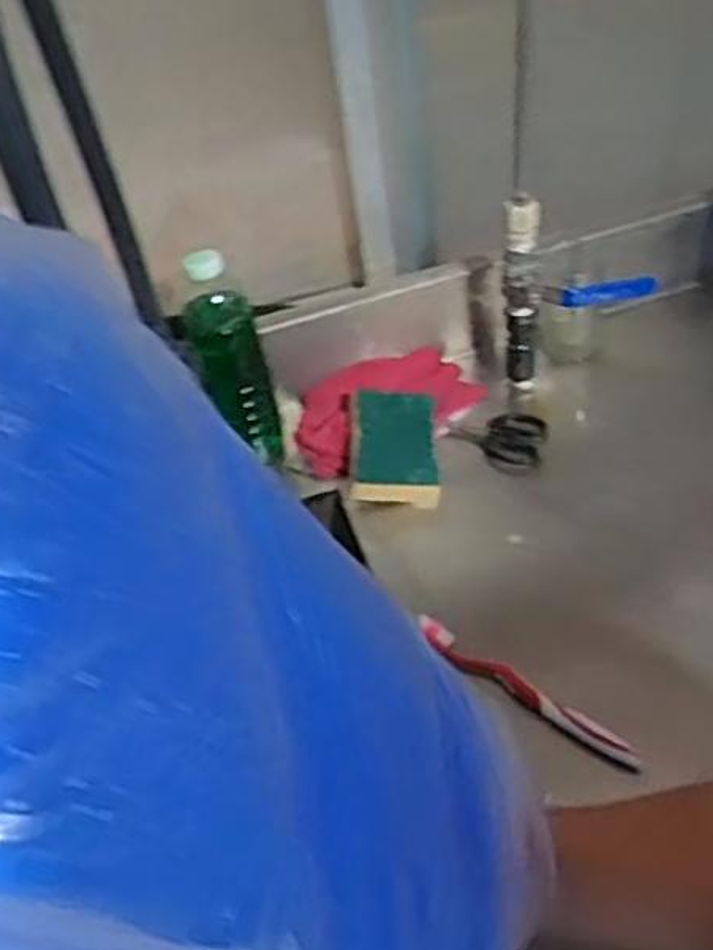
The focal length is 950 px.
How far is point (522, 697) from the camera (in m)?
0.676
